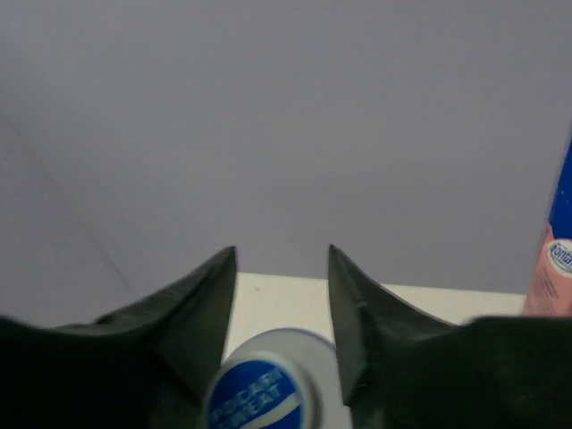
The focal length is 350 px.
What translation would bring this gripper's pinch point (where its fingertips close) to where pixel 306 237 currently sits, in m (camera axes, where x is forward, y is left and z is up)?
(0.390, -0.025, -0.019)

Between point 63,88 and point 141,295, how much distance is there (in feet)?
1.54

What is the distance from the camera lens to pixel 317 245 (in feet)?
1.77

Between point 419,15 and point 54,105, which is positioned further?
point 54,105

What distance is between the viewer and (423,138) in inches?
15.51

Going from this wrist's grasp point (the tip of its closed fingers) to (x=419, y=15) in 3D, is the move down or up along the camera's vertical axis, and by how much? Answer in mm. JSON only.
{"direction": "up", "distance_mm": 202}

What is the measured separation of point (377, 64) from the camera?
0.36 meters

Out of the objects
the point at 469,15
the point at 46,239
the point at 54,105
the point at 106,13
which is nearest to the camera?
the point at 469,15

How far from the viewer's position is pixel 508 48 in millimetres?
318

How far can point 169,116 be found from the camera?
47.8 cm

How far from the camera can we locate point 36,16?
44.3cm

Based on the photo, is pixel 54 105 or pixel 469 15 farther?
pixel 54 105

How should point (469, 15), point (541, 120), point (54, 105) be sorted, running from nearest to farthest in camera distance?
point (469, 15)
point (541, 120)
point (54, 105)

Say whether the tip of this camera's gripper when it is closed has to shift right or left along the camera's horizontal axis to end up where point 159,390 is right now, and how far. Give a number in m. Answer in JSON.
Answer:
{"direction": "left", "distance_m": 0.021}

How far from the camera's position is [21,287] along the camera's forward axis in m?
0.59

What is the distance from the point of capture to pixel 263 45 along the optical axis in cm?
38.2

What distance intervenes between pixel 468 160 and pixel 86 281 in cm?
71.5

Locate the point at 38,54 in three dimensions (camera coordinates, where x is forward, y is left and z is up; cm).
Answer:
(47.7, 35.0, 21.7)

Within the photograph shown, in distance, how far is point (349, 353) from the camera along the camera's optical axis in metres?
0.08

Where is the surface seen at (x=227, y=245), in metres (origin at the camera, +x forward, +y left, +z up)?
(0.603, 0.112, -0.056)

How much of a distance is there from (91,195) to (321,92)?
0.48m

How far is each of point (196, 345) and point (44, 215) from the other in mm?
681

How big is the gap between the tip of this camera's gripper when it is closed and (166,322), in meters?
0.08

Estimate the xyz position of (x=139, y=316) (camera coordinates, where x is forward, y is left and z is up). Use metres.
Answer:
(0.075, 0.033, -0.022)

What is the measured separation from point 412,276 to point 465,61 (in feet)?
1.00

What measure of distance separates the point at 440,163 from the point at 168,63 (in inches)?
13.72

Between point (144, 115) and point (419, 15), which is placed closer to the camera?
point (419, 15)
